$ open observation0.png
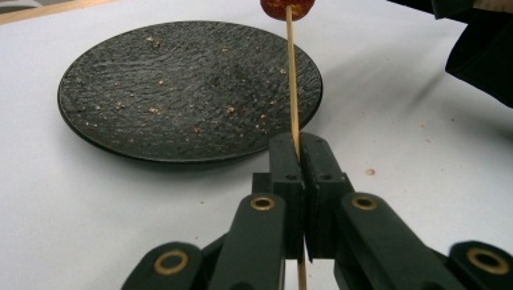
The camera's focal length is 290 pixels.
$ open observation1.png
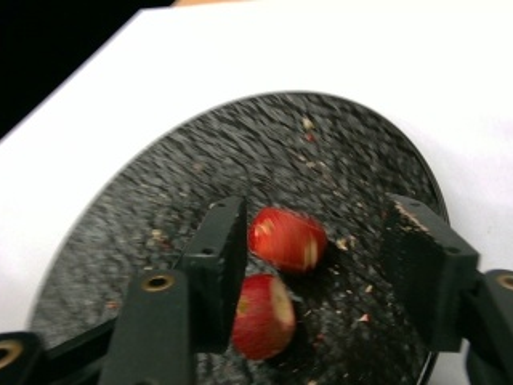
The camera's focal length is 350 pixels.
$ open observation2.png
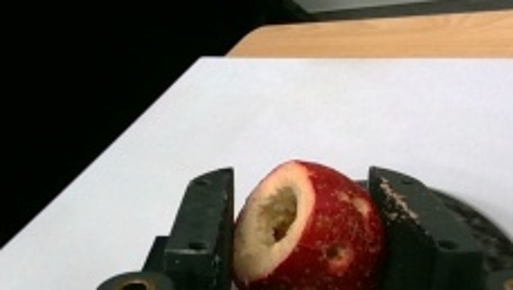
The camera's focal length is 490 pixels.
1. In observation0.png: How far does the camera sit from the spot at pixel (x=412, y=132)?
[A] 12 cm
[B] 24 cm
B
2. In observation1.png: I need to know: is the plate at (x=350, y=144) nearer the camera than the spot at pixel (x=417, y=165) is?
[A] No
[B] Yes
A
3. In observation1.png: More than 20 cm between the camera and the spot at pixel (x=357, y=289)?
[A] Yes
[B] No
B
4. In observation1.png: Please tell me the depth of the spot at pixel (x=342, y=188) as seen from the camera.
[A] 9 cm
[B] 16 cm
B
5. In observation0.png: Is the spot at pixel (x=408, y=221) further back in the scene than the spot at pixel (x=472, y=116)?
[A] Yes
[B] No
B
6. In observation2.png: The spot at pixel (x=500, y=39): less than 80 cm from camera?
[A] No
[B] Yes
B
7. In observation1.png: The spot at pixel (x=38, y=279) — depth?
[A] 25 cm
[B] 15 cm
A
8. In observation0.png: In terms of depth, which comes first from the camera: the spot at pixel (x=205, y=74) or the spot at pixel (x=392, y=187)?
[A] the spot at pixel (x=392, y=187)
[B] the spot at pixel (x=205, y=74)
A
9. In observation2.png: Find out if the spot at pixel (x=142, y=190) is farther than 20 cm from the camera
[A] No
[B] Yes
B
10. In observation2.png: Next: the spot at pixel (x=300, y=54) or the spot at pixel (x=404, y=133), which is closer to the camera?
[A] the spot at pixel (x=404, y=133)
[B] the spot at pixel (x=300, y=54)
A
